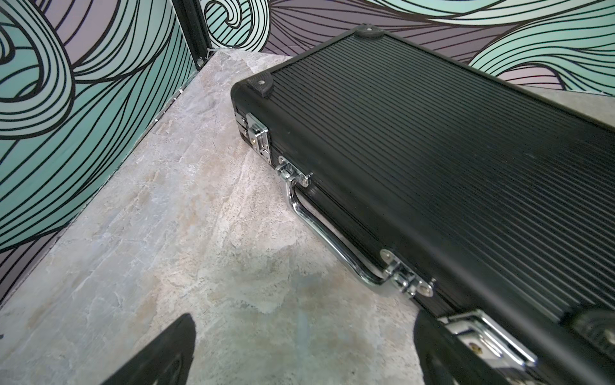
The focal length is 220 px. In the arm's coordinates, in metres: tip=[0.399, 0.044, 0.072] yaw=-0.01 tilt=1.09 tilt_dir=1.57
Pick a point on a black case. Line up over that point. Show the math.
Black case: pixel (460, 173)
Where the gripper would land: (304, 334)
Error right in the picture ≈ 0.108 m
Error up in the picture ≈ 0.085 m
Picture right, in the arm's axes = (cos(yaw), sin(yaw)) = (cos(-0.01), sin(-0.01)) = (1.000, -0.010)
Picture up, in the arm's axes = (-sin(yaw), cos(yaw)) = (0.010, 1.000)
Move = error right × picture right + error up × picture up = 0.108 × (1.000, -0.010) + 0.085 × (0.010, 1.000) = (0.109, 0.084) m
Target = tip + move = (0.399, 0.044) + (0.109, 0.084) = (0.508, 0.128) m
Distance to move = √(0.109² + 0.084²) = 0.138 m
Lined up before moving (within 0.02 m)? 0.138 ≥ 0.02, so no
